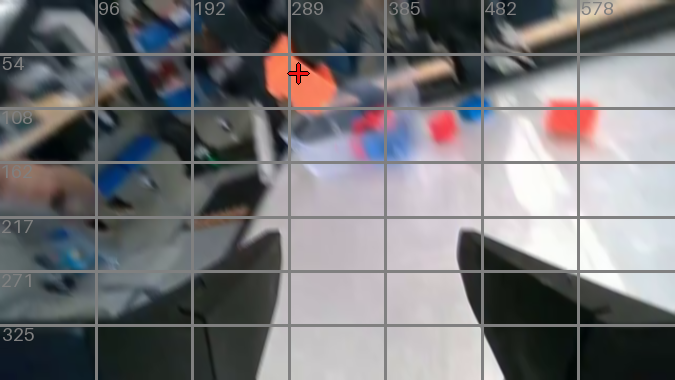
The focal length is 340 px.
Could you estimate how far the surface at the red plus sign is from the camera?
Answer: 184 mm
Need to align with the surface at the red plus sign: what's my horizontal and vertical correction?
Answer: left: 30 mm, up: 49 mm
